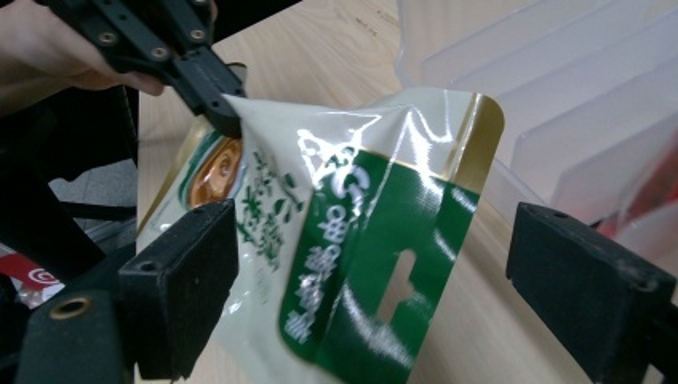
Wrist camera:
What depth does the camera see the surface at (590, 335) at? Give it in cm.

I'd estimate 6.9 centimeters.

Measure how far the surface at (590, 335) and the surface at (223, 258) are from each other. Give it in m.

My estimate is 0.081 meters.

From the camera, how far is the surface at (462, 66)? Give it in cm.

20.3 centimeters from the camera.

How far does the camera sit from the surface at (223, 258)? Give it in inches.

I'd say 3.3 inches.

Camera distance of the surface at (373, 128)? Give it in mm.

Somewhere near 125 millimeters.

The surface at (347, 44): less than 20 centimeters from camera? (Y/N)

N

